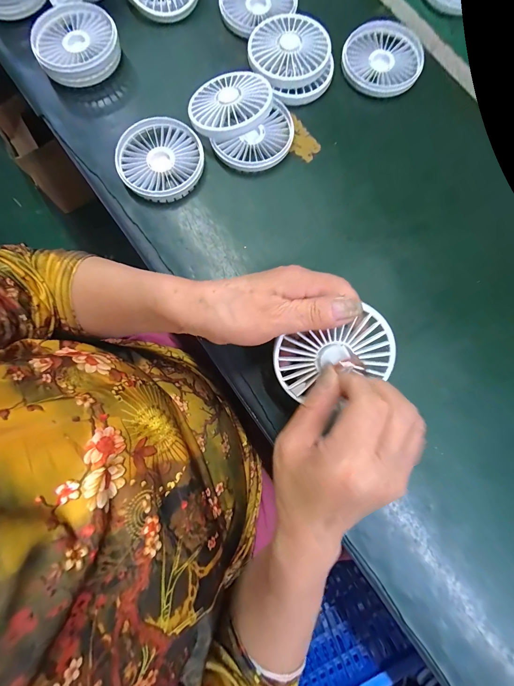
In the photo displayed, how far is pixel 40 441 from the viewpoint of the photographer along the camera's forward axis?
0.533ft

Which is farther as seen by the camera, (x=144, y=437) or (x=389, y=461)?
(x=144, y=437)

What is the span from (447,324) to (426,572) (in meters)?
0.221

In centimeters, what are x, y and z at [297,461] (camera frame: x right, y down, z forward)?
(2.5, 7.3, 17.8)

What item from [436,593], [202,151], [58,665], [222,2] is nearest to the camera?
[58,665]

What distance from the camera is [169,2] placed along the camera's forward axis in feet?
1.114

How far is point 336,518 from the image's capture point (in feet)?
0.560

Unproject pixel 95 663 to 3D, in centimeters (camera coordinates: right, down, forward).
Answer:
(-8.1, 16.1, 14.5)

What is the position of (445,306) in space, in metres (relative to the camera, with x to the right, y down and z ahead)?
(0.186, -0.036, 0.285)

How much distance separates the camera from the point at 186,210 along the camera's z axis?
12.00 inches

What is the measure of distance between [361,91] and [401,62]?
51mm

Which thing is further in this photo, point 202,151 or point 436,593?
point 202,151

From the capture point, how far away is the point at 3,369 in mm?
166

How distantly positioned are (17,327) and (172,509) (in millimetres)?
178

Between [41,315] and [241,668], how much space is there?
323 millimetres

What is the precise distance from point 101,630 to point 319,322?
0.695 feet

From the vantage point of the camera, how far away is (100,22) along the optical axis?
1.036 feet

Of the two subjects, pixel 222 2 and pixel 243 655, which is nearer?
pixel 243 655

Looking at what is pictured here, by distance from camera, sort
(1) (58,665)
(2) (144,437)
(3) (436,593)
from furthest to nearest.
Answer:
(3) (436,593)
(2) (144,437)
(1) (58,665)

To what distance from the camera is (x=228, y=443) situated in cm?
31.9

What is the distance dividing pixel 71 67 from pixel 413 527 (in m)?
0.564

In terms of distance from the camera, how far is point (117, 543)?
178 mm

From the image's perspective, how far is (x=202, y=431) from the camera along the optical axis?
11.82 inches
